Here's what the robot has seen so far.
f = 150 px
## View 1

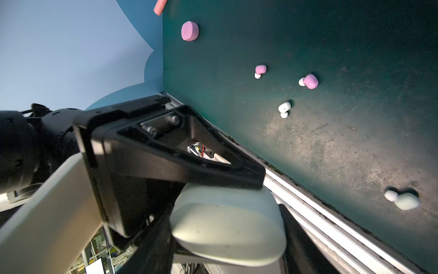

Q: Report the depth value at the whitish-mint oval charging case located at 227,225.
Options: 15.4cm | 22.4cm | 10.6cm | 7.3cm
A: 7.3cm
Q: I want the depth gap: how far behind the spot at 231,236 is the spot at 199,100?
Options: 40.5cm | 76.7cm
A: 40.5cm
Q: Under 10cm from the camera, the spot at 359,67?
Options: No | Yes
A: No
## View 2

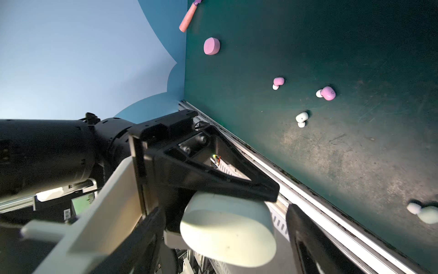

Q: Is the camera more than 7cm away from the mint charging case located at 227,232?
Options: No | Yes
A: Yes
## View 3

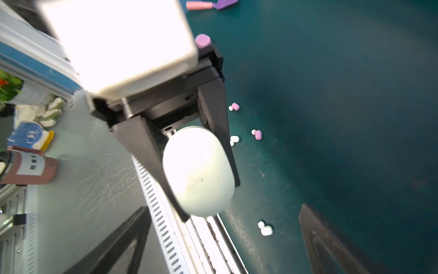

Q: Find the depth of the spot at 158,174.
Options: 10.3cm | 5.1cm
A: 10.3cm
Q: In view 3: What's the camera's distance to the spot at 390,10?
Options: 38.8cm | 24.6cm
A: 38.8cm
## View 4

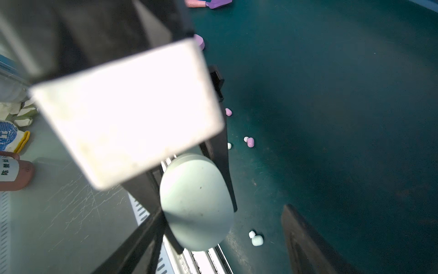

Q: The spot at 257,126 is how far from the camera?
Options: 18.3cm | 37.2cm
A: 37.2cm
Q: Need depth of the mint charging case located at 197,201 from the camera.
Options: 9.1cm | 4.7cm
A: 9.1cm
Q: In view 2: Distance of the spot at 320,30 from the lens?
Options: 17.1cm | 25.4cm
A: 25.4cm
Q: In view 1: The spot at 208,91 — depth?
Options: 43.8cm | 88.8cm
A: 43.8cm
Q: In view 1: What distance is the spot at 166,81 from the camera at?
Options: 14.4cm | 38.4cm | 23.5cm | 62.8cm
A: 62.8cm
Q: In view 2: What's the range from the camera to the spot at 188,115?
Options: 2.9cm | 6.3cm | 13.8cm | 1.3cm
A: 13.8cm
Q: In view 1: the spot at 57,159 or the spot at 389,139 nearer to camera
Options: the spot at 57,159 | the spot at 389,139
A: the spot at 57,159
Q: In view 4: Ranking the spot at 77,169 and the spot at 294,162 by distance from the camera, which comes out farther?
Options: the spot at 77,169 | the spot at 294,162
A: the spot at 77,169
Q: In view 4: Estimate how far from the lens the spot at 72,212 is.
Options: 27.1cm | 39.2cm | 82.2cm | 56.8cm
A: 39.2cm
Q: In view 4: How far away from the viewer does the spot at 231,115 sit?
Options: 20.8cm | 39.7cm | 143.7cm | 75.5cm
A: 39.7cm
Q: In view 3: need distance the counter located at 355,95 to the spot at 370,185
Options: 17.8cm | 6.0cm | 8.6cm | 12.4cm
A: 17.8cm
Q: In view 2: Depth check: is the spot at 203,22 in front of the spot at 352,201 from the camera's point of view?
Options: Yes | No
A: No
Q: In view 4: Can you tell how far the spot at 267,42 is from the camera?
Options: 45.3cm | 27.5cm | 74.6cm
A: 45.3cm
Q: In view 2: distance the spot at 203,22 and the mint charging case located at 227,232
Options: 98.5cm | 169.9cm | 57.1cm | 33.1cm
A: 57.1cm
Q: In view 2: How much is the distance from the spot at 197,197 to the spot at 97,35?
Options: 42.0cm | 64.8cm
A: 64.8cm
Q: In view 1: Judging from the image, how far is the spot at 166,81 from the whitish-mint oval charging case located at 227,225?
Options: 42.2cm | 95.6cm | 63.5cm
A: 63.5cm
